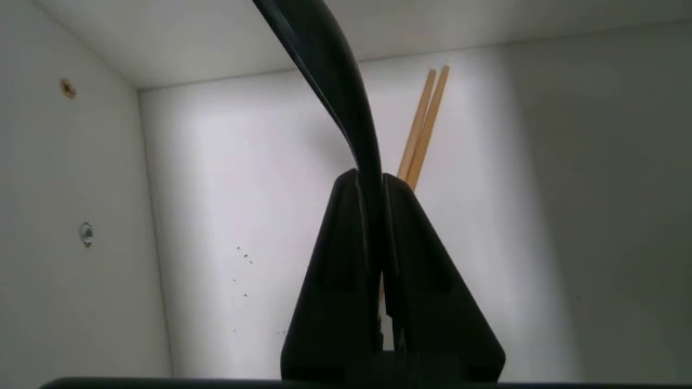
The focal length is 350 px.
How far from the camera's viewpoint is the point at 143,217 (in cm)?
19.8

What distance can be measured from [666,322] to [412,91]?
218 mm

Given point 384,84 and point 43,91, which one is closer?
point 43,91

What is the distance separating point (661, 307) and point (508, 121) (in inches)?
6.02

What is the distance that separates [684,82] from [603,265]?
140 mm

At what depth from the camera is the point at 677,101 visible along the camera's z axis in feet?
0.782

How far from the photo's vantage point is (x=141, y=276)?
186 millimetres

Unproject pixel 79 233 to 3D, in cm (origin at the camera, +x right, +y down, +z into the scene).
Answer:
(-11.0, 1.7, 14.4)

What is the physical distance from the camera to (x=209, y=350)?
199mm

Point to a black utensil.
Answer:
(329, 65)

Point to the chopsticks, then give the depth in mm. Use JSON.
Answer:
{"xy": [421, 119], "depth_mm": 221}

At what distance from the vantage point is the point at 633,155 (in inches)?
9.25

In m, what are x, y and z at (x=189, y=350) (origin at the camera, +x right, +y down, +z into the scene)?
(-0.088, 0.091, 0.199)

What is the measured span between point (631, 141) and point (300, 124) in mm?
223

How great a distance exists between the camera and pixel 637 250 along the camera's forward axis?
0.226 meters

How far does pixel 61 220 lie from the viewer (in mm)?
136

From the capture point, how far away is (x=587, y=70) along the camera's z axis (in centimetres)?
23.8
